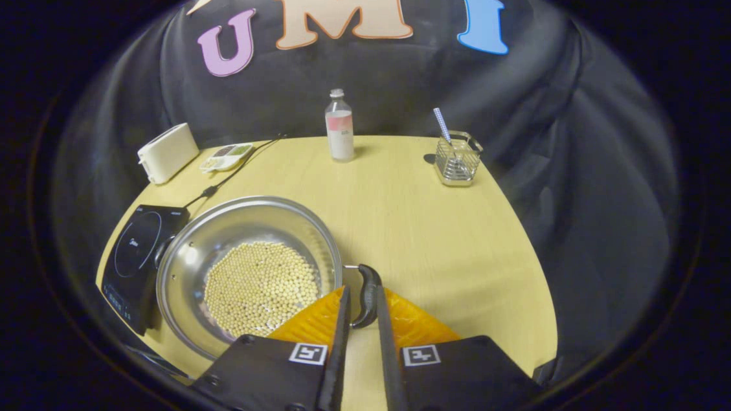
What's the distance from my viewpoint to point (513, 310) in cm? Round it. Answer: It's roughly 20 centimetres from the lens.
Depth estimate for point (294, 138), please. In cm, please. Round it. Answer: Depth: 64 centimetres.
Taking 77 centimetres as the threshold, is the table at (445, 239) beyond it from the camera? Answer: No
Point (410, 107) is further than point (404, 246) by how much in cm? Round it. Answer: My estimate is 23 centimetres.
